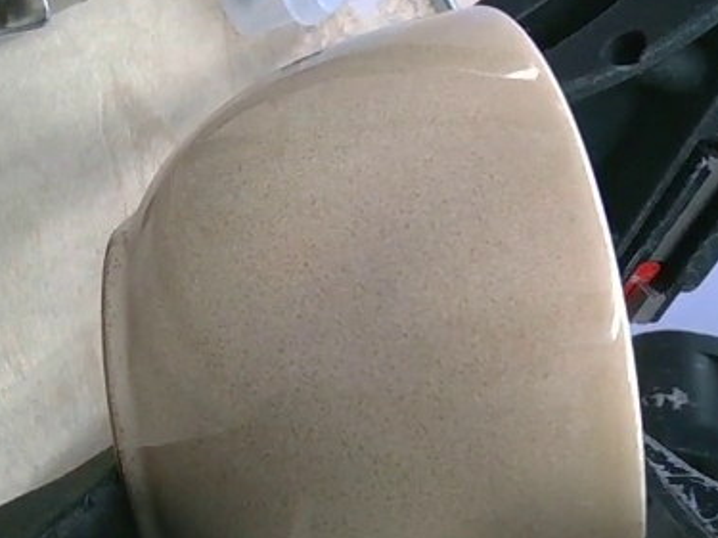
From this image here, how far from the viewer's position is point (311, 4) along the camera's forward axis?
1.060 ft

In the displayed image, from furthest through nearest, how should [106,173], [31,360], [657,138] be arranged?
[106,173], [31,360], [657,138]

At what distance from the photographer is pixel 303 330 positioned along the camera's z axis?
0.311 feet

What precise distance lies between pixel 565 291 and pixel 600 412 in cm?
1.4

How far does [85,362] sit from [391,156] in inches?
7.47

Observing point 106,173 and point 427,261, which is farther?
point 106,173

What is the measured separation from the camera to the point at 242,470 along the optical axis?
0.098 meters

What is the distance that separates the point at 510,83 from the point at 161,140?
0.738ft

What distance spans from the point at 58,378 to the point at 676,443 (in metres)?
0.260

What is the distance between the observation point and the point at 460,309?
9.1cm

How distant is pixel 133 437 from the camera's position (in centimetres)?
10.6

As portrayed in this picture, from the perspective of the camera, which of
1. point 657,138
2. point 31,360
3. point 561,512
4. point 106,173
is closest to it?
point 561,512

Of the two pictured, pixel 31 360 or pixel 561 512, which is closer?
pixel 561 512

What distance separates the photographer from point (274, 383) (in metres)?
0.095

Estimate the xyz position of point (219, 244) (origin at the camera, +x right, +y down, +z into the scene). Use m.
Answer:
(-0.016, -0.003, 0.099)

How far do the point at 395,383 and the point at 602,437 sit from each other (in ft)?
0.078

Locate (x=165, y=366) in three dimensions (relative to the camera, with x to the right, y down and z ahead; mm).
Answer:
(-23, 12, 100)

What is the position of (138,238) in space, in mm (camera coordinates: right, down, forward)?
(-27, -4, 106)

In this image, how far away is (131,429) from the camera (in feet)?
0.348

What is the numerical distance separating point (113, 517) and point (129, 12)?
22.9cm

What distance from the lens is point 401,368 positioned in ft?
0.301

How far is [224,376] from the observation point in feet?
0.319

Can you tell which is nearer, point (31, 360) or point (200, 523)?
point (200, 523)
